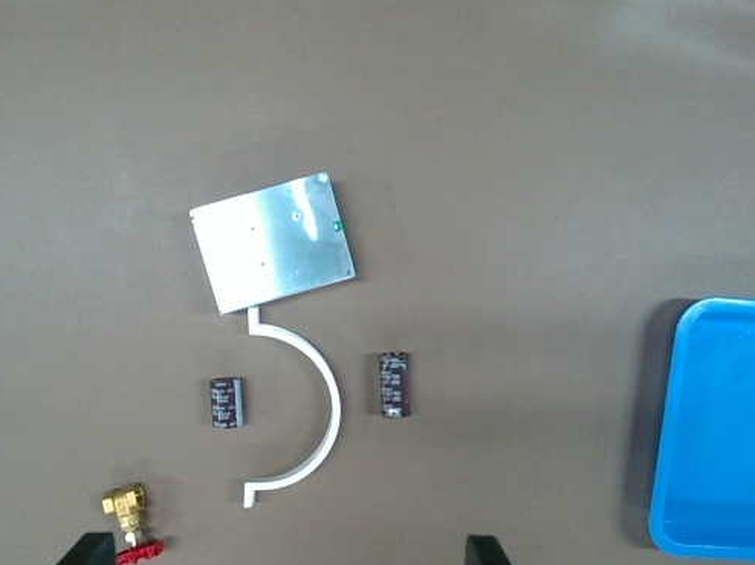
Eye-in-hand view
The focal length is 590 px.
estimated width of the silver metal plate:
12.9 cm
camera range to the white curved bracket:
56.4 cm
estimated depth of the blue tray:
61.9 cm
